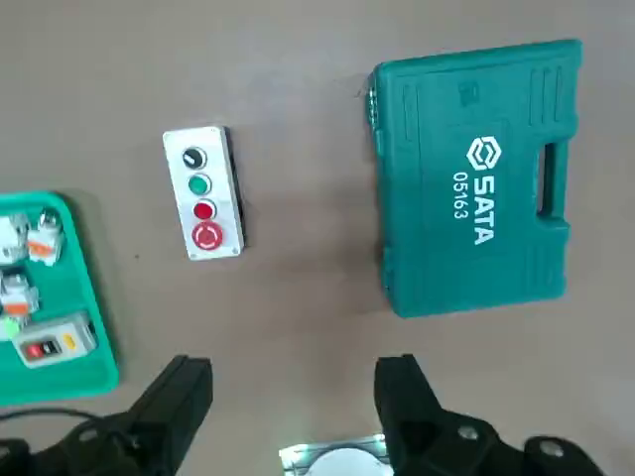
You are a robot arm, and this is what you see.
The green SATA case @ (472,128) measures 26.0 centimeters across.
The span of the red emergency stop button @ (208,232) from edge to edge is 3.9 centimeters.
